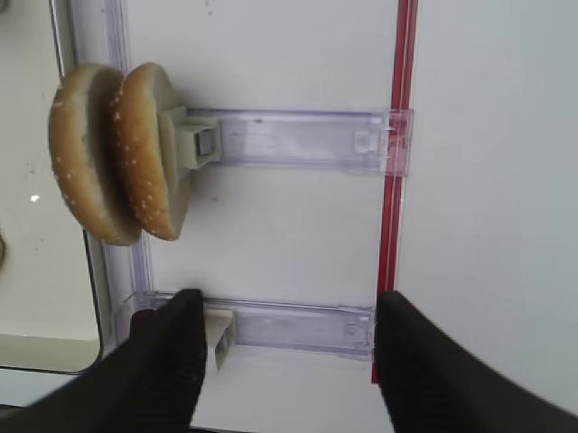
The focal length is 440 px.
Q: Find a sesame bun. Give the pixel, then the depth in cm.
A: column 118, row 149, 19.6 centimetres
